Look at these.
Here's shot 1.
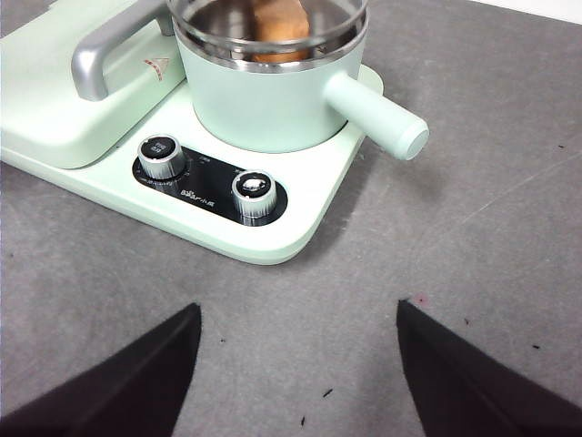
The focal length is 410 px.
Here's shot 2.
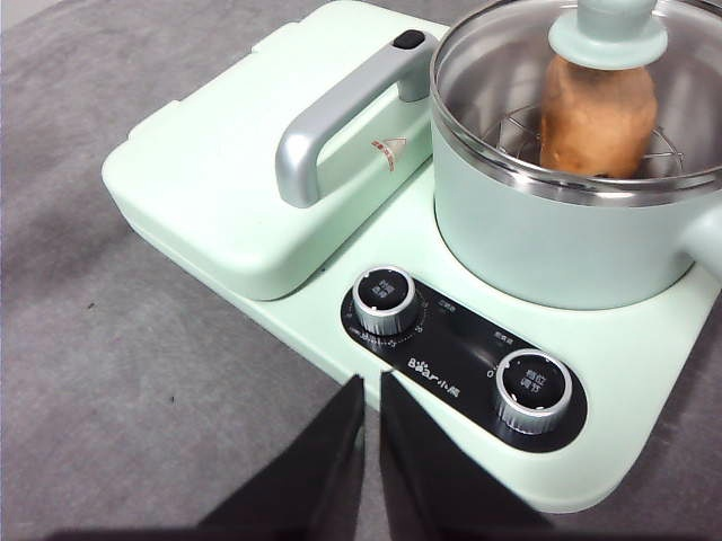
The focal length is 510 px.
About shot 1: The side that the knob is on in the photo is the left.
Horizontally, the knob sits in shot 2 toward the right.
